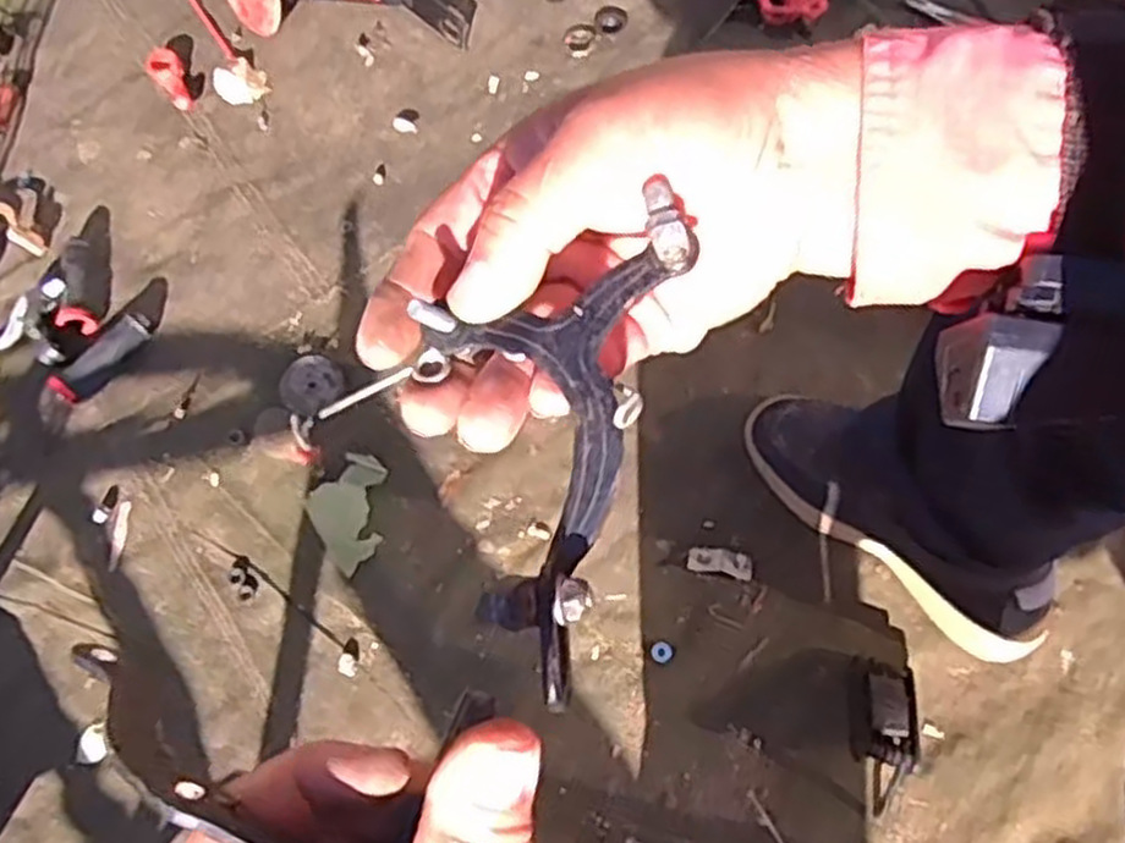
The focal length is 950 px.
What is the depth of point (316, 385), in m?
0.872
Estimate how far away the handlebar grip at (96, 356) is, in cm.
89.2
